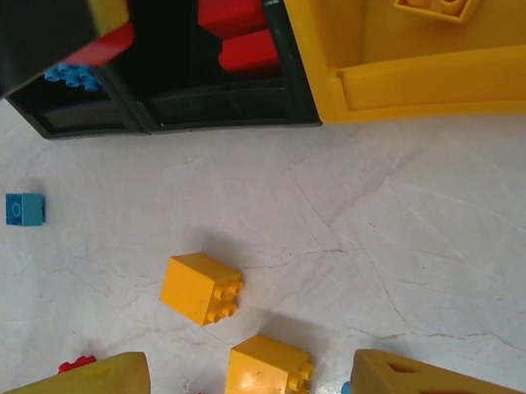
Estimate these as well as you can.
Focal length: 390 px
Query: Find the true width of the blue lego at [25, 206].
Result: about 3.7cm
